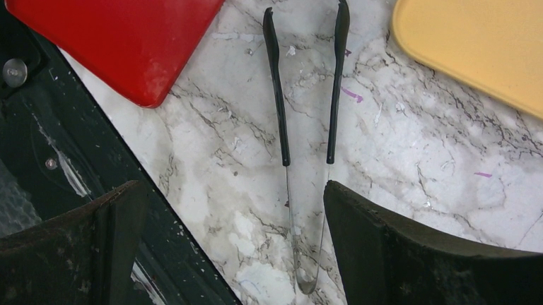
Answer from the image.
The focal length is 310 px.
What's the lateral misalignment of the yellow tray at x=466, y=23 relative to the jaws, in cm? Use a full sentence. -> Lining my fingers up with the yellow tray at x=466, y=23 takes a sideways move of 17.8 centimeters to the right.
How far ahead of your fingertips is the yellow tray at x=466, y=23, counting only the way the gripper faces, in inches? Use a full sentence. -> The remaining forward travel before the fingers are even with the yellow tray at x=466, y=23 is 5.7 inches.
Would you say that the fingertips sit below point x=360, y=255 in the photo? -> No.
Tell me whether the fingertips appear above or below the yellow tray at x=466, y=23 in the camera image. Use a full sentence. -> In the camera image, the fingertips are below the yellow tray at x=466, y=23.
